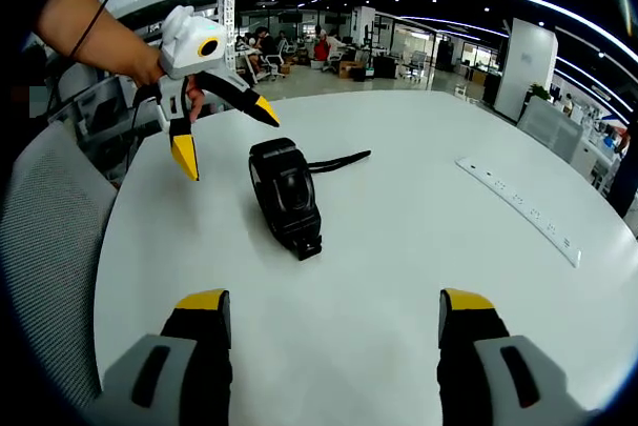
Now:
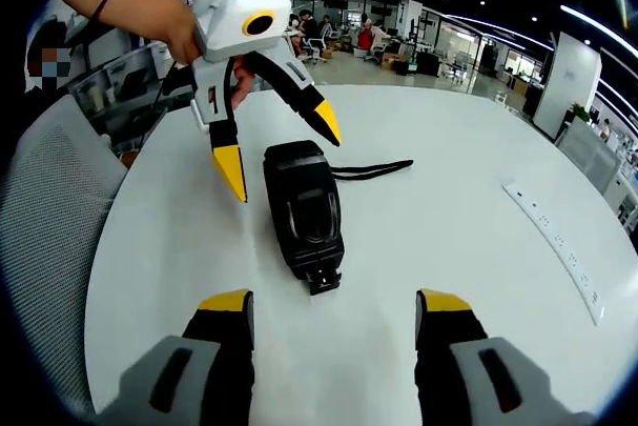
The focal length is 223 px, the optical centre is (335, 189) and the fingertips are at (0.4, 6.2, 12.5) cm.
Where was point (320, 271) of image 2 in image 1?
[303, 238]
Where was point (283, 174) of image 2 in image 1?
[268, 160]
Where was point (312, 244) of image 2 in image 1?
[295, 212]
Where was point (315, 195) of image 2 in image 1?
[293, 171]
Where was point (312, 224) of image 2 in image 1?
[294, 192]
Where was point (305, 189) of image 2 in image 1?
[285, 169]
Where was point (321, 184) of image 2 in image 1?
[296, 165]
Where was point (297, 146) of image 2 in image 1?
[276, 142]
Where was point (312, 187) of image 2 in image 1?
[290, 167]
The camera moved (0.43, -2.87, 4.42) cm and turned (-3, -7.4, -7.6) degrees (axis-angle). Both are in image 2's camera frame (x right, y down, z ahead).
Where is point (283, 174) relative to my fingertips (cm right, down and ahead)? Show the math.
In image 1: (268, 160)
Lens distortion: small
Corrected for the turn = (268, 160) rotated by (3, 7.4, 7.6) degrees = (303, 142)
Shift in y = 142 - 174 = -32 px
Pixels from centre = 142 - 189 = -47 px
Depth = (focal length * move down - pixels from centre * move ahead) / shift = (223 * (-2.87) - (-47) * 4.42) / (-32) = (-640.01 - (-207.74)) / (-32) = -432.27 / (-32) = 13.5 cm
Right of the camera = (x - centre x) * depth / focal length = (283 - 335) * 13.5 / 223 = -3.1 cm
Down from the camera = (y - centre y) * depth / focal length = (174 - 189) * 13.5 / 223 = -0.9 cm
From the fingertips = (right, down, depth) - fingertips = (-3.1, -0.9, 13.5) - (0.4, 6.2, 12.5) = (-3.5, -7.1, 1.0) cm
Between the fingers? no
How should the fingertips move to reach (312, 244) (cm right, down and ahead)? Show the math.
In image 1: (295, 212)
Lens distortion: small
Corrected for the turn = (295, 212) rotated by (3, 7.4, 7.6) degrees = (322, 197)
Shift in y = 197 - 244 = -47 px
Pixels from centre = 197 - 189 = 8 px
Depth = (focal length * move down - pixels from centre * move ahead) / shift = (223 * (-2.87) - 8 * 4.42) / (-47) = (-640.01 - 35.36) / (-47) = -675.37 / (-47) = 14.4 cm
Right of the camera = (x - centre x) * depth / focal length = (312 - 335) * 14.4 / 223 = -1.5 cm
Down from the camera = (y - centre y) * depth / focal length = (244 - 189) * 14.4 / 223 = 3.6 cm
From the fingertips = (right, down, depth) - fingertips = (-1.5, 3.6, 14.4) - (0.4, 6.2, 12.5) = (-1.9, -2.6, 1.9) cm
Between the fingers? no
